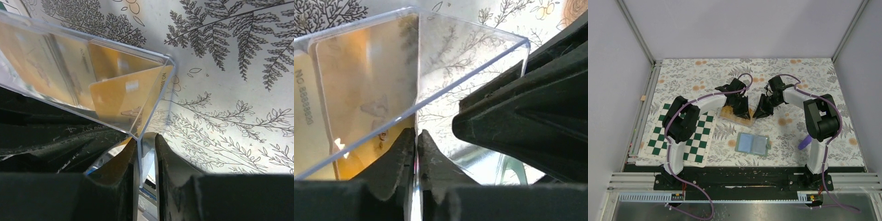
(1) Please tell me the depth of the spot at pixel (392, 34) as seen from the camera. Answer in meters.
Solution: Approximately 0.141 meters
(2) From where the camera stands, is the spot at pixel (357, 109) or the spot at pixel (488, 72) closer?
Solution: The spot at pixel (357, 109)
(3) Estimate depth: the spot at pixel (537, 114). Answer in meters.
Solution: Approximately 0.119 meters
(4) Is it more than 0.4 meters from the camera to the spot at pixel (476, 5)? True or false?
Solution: False
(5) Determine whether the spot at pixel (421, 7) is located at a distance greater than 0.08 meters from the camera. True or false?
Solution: True
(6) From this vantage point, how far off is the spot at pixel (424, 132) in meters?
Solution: Approximately 0.140 meters
